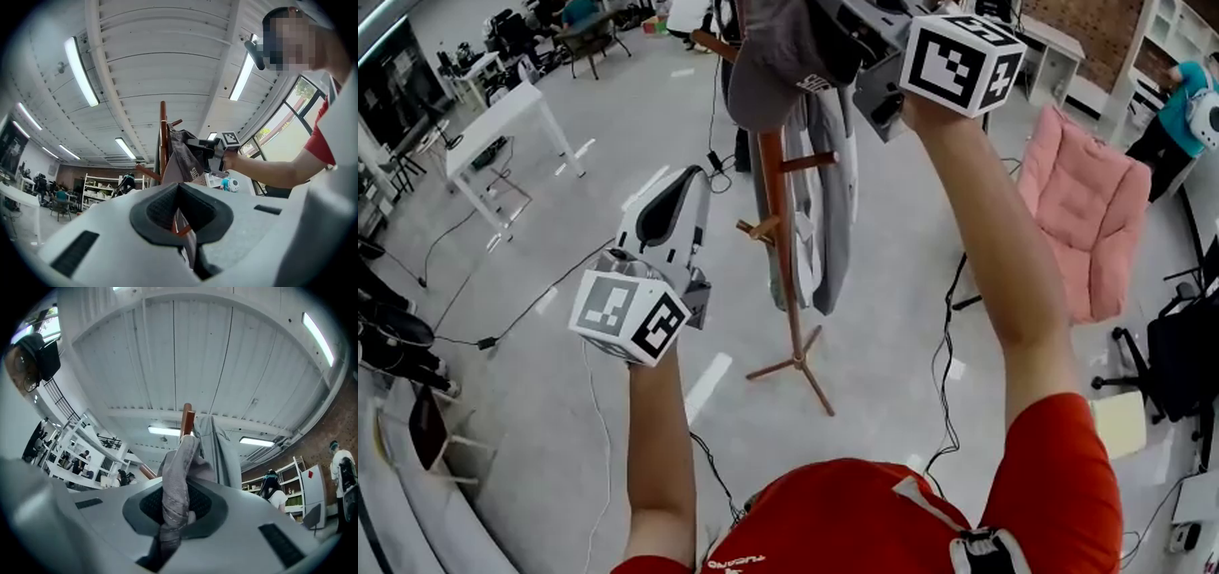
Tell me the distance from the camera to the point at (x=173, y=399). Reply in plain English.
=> From the look of it, the point at (x=173, y=399) is 5.0 feet from the camera.
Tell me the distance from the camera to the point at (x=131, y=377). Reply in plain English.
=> From the look of it, the point at (x=131, y=377) is 4.1 feet from the camera.
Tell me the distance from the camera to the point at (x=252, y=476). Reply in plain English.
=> From the look of it, the point at (x=252, y=476) is 9.7 feet from the camera.
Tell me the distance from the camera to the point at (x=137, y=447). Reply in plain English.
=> From the look of it, the point at (x=137, y=447) is 11.1 feet from the camera.
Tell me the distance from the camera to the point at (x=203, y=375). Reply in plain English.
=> From the look of it, the point at (x=203, y=375) is 3.7 feet from the camera.
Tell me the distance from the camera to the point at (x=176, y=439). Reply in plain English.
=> From the look of it, the point at (x=176, y=439) is 8.3 feet from the camera.
